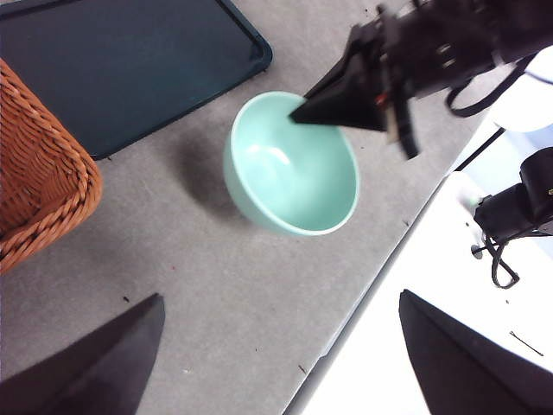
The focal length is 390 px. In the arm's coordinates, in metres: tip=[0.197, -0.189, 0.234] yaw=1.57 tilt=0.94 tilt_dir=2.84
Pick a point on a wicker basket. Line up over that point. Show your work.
Wicker basket: pixel (50, 181)
Going straight down, the gripper lands at: (177, 379)
Gap right in the picture ≈ -0.111 m
Gap up in the picture ≈ 0.119 m
Picture right, in the arm's axes = (cos(yaw), sin(yaw)) = (cos(1.57), sin(1.57)) = (0.001, 1.000)
Picture up, in the arm's axes = (-sin(yaw), cos(yaw)) = (-1.000, 0.001)
Move = gap right × picture right + gap up × picture up = -0.111 × (0.001, 1.000) + 0.119 × (-1.000, 0.001) = (-0.119, -0.111) m
Target = tip + move = (0.197, -0.189) + (-0.119, -0.111) = (0.078, -0.300) m
Length of the move = √((-0.119)² + (-0.111)²) = 0.163 m
Lined up to begin with (within 0.02 m)? 0.163 ≥ 0.02, so no
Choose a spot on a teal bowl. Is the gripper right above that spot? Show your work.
Teal bowl: pixel (290, 172)
Going straight down, the gripper lands at: (177, 379)
Gap right in the picture ≈ 0.079 m
Gap up in the picture ≈ 0.184 m
Picture right, in the arm's axes = (cos(yaw), sin(yaw)) = (cos(1.57), sin(1.57)) = (0.001, 1.000)
Picture up, in the arm's axes = (-sin(yaw), cos(yaw)) = (-1.000, 0.001)
Move = gap right × picture right + gap up × picture up = 0.079 × (0.001, 1.000) + 0.184 × (-1.000, 0.001) = (-0.184, 0.079) m
Target = tip + move = (0.197, -0.189) + (-0.184, 0.079) = (0.013, -0.110) m
Length of the move = √((-0.184)² + 0.079²) = 0.200 m
Lined up (within 0.02 m)? 0.200 ≥ 0.02, so no
